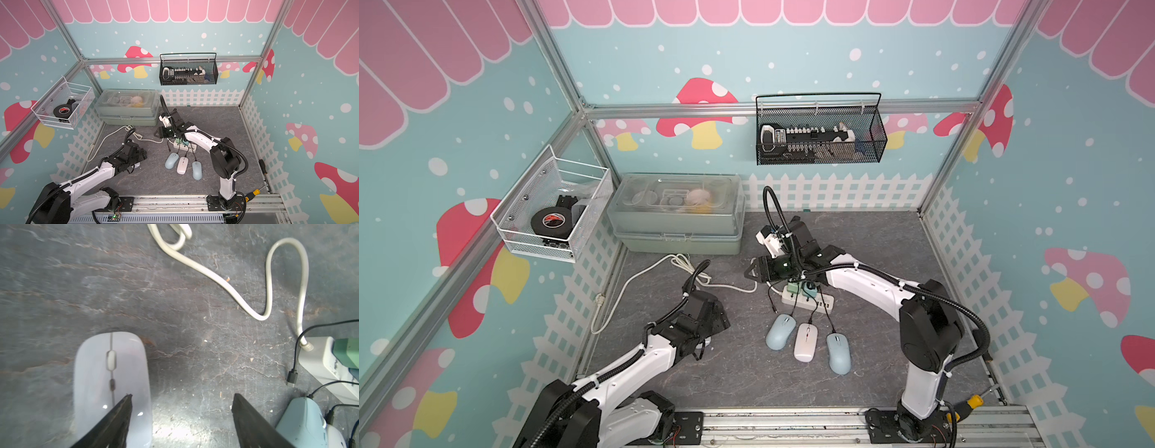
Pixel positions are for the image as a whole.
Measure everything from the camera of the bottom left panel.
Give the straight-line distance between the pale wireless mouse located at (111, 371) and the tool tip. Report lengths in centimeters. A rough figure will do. About 7 cm.
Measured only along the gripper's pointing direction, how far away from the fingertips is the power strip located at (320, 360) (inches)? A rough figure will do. About 3 in.
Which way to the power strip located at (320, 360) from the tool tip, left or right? Right.
